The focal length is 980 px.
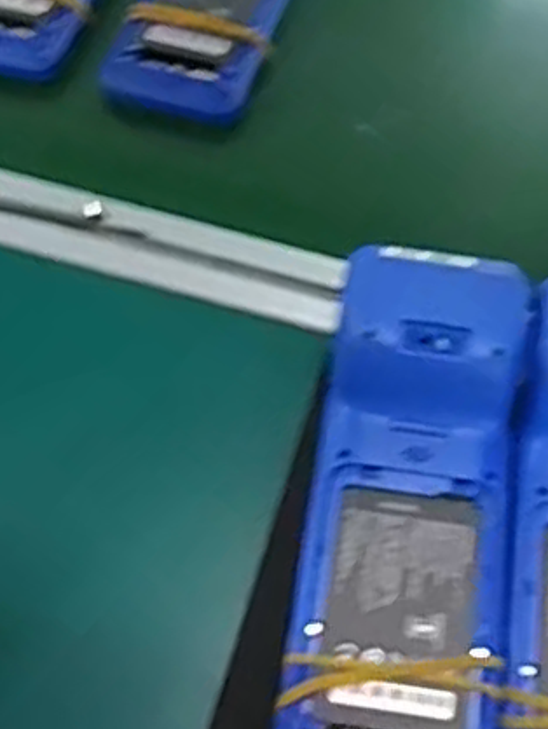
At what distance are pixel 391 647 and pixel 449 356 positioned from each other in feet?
0.381

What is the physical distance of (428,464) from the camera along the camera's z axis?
410mm

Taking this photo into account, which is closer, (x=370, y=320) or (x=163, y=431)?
(x=370, y=320)

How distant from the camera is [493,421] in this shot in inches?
16.15

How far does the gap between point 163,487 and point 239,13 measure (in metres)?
0.275

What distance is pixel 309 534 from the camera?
40.1 cm

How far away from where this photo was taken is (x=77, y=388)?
46.5cm

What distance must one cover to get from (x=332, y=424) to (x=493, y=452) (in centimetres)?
6.9

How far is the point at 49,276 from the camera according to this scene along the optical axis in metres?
0.453

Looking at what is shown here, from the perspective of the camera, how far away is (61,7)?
0.561 m

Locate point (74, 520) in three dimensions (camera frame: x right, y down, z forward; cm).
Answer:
(-9.0, 7.0, 45.8)

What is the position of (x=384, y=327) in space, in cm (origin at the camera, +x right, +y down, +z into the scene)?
(4.6, -1.6, 40.8)

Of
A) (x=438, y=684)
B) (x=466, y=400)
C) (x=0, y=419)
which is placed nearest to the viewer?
(x=438, y=684)

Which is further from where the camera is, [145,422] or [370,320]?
[145,422]

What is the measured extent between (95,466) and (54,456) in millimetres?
19

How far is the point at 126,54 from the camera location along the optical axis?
1.801 feet

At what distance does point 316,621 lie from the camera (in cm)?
38.8

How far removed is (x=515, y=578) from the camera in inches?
15.46

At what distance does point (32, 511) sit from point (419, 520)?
0.578 ft

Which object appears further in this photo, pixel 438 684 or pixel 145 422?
pixel 145 422

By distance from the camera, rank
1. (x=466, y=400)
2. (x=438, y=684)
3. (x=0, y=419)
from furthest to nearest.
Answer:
(x=0, y=419) → (x=466, y=400) → (x=438, y=684)

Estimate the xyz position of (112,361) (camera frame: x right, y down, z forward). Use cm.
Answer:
(-7.5, -0.2, 46.7)
